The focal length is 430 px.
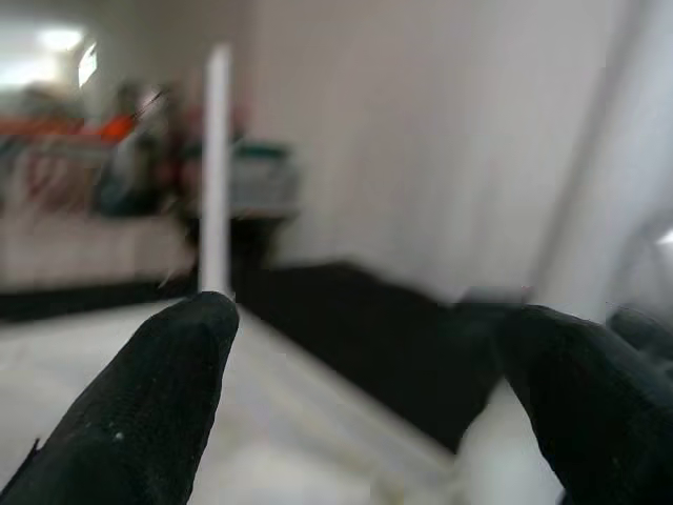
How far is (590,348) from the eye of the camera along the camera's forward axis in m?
0.07

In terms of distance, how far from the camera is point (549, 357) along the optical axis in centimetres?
7.9

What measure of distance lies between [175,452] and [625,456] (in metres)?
0.07

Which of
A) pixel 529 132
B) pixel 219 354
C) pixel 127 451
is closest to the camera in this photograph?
pixel 127 451

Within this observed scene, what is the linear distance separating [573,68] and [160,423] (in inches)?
34.80

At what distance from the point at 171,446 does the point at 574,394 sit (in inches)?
2.64

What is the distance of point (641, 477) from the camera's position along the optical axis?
0.06 m

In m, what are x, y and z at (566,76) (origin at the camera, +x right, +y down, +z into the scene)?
(0.402, -0.309, 0.756)

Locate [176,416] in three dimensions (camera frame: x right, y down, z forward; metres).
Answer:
(-0.026, 0.026, 0.066)

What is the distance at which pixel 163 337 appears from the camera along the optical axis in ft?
0.24

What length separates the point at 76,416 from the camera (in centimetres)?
6.0

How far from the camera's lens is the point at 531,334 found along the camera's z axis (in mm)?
85

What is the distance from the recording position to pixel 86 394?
0.06 metres

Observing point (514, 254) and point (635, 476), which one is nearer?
point (635, 476)

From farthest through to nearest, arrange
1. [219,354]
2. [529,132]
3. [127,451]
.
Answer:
[529,132] > [219,354] > [127,451]

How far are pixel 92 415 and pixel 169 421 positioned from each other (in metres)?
0.01

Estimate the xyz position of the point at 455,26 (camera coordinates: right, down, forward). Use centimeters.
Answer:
(24.1, -46.6, 89.0)

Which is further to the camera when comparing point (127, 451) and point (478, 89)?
point (478, 89)

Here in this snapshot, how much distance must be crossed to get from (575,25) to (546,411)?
0.88 meters

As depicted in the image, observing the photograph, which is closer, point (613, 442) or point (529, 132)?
point (613, 442)

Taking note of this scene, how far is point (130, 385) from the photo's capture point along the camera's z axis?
0.06m

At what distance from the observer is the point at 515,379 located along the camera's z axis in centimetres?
8.7
